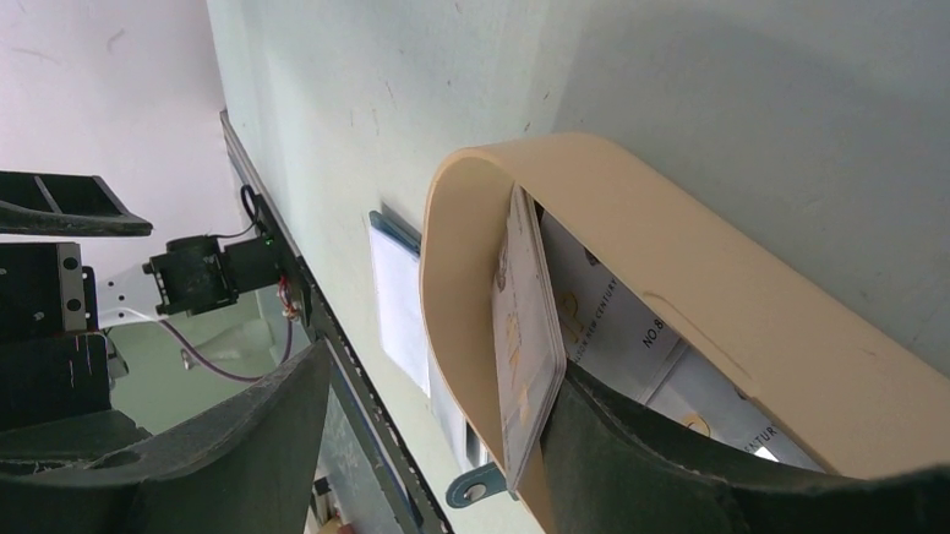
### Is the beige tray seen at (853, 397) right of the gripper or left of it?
right

